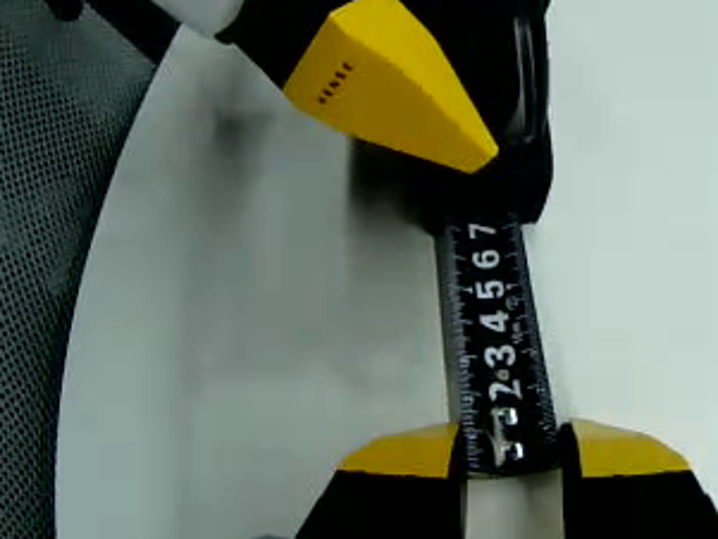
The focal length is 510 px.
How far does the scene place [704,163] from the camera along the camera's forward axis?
0.14 meters

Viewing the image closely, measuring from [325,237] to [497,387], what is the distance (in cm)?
8.1

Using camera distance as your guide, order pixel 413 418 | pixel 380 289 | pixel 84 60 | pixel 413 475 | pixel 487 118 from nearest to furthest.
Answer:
pixel 413 475 < pixel 487 118 < pixel 413 418 < pixel 380 289 < pixel 84 60

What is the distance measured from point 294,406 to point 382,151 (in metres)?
0.10

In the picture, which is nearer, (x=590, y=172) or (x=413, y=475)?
(x=413, y=475)

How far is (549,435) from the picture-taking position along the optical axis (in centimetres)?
11.2

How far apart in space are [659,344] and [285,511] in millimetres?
118

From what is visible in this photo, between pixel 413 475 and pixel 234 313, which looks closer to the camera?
pixel 413 475

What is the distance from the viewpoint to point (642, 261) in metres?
0.14

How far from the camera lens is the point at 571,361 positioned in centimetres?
13.1

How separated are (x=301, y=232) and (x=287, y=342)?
4.0 cm

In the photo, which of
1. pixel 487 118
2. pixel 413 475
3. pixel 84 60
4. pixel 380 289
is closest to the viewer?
pixel 413 475

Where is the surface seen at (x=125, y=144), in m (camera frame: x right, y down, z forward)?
(-0.134, -0.062, 0.256)

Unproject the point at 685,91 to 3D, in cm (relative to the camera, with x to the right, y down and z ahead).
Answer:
(12.5, -6.8, 15.8)

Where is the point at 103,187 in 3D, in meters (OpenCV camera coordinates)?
(-0.139, -0.036, 0.244)

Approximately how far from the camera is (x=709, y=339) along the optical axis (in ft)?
0.39

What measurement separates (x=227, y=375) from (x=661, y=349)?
13.2 cm

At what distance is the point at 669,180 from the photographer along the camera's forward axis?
0.474 ft

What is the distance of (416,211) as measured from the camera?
16.8cm

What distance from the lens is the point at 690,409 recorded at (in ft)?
0.37

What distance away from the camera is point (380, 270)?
0.16 m

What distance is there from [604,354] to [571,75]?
115mm

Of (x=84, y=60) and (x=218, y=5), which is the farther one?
(x=84, y=60)
